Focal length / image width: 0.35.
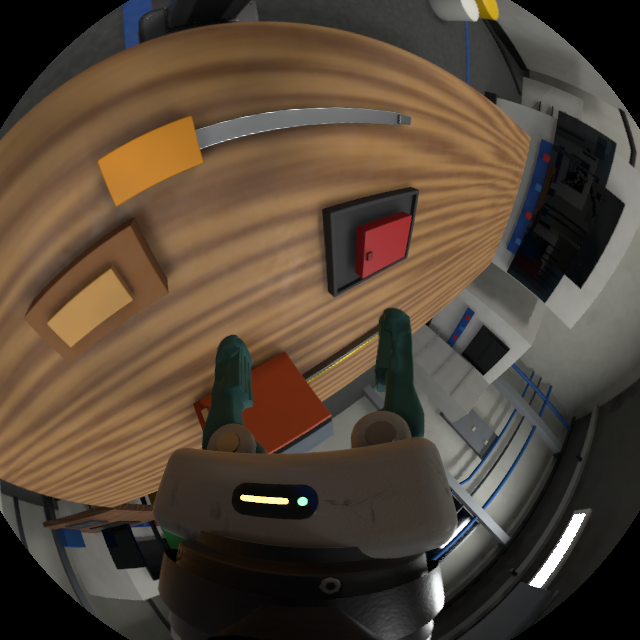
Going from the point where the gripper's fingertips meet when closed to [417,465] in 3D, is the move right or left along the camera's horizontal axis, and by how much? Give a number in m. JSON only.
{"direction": "right", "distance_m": 0.025}

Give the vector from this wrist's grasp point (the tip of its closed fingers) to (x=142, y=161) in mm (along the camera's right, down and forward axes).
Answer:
(-143, -142, -11)

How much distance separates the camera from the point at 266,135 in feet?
0.607

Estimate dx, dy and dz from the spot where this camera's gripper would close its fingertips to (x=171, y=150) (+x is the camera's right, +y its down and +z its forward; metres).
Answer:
(-0.121, -0.153, -0.001)

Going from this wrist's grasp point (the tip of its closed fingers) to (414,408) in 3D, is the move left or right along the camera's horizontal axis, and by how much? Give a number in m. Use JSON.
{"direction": "right", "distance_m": 0.036}

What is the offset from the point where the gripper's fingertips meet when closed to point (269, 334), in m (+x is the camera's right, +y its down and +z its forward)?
(-0.089, 0.017, 0.286)

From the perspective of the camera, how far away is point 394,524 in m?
0.027

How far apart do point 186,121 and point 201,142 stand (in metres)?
0.037

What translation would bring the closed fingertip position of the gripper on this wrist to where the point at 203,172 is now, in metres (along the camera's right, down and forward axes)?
(-0.117, -0.164, 0.055)

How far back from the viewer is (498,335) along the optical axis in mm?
2711

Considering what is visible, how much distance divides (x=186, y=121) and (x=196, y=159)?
0.039m

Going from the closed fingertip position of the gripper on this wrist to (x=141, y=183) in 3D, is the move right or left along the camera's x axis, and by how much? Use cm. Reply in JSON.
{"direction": "left", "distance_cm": 14.8}

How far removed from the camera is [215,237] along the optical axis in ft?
0.775

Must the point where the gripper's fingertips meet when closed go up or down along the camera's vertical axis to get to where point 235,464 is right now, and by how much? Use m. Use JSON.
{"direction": "down", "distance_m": 0.025}

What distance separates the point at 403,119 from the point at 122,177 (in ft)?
1.221

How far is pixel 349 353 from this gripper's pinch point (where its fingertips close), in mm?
517

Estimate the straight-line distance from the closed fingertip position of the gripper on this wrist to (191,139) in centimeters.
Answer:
19.5

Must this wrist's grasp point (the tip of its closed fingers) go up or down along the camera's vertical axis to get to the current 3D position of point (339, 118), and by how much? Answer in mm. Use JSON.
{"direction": "up", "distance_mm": 261}

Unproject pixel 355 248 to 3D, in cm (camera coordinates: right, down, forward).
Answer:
(6.2, -12.5, 37.7)

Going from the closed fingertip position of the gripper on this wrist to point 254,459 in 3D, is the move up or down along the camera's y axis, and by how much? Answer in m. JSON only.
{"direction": "down", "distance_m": 0.023}
